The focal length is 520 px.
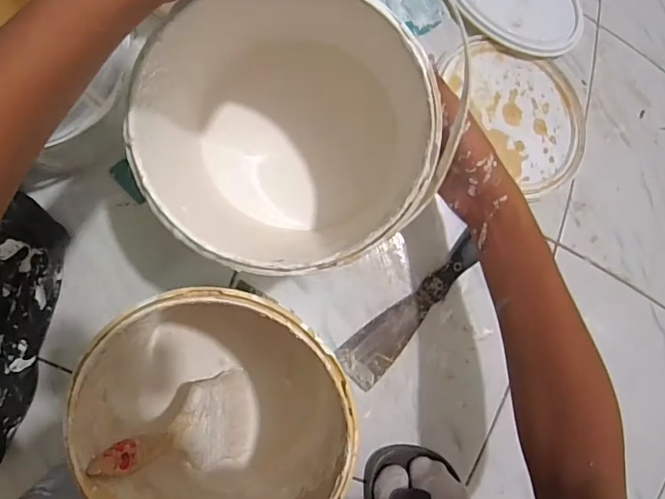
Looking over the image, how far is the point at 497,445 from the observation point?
50.2cm

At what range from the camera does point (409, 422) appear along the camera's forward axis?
19.39 inches

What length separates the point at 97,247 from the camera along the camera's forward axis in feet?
1.532

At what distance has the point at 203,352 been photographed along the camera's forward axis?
46.1 cm

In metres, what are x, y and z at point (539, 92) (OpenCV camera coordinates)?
(0.231, -0.177, 0.528)

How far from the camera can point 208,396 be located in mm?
413

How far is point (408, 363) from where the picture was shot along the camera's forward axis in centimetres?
49.3

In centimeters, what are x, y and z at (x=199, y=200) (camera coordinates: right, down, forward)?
(-11.0, -4.3, 42.9)

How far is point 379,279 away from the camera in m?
0.497

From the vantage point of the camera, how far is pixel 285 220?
43.8 centimetres

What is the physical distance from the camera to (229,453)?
1.433ft

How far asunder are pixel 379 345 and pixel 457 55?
31.1 centimetres

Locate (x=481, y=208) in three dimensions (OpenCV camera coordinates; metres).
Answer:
(0.115, -0.034, 0.390)

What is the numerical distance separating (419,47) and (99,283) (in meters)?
0.358
